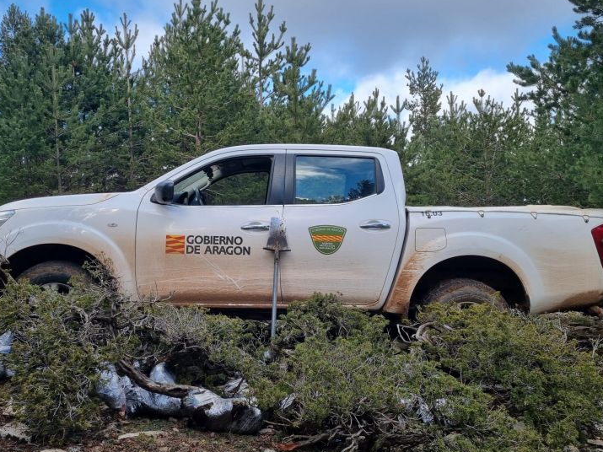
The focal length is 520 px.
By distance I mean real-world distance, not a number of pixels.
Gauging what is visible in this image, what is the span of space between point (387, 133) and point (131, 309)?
348 inches

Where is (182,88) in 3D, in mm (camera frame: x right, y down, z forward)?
(-2963, -3432, 12866)

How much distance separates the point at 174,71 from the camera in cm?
1474

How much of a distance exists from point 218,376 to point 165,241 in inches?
54.3

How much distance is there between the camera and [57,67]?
50.0ft

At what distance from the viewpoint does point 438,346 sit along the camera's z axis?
367cm

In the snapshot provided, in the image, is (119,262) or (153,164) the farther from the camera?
(153,164)

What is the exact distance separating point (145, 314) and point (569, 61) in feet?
22.3

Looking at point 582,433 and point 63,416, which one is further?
point 582,433

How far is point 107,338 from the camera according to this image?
3185mm

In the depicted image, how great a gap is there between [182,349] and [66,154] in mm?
11780

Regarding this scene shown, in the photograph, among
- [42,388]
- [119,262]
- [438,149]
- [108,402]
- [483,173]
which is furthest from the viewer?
[438,149]

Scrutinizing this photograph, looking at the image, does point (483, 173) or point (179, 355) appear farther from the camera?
point (483, 173)

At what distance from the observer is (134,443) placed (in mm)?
2776

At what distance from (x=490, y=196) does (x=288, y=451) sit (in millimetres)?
11297

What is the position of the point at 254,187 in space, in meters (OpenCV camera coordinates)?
(-0.44, -0.36, 4.82)

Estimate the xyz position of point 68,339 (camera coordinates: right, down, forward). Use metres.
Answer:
(-1.33, 0.65, 2.92)

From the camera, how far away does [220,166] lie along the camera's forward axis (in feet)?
15.7

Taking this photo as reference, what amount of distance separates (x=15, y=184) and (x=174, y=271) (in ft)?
34.7

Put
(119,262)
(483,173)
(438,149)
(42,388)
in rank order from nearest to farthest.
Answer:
(42,388) < (119,262) < (483,173) < (438,149)

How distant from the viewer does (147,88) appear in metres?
17.6

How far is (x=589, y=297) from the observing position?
4588mm

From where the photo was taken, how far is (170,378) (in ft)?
11.1
